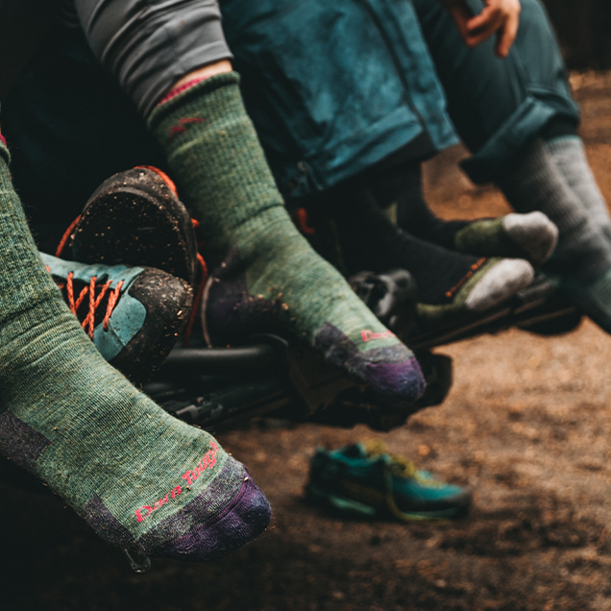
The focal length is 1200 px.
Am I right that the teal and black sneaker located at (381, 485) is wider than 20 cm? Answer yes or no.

No.

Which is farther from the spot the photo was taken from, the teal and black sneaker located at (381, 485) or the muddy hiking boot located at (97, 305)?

The teal and black sneaker.

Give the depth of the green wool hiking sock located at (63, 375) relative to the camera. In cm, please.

Roughly 90.5 cm.

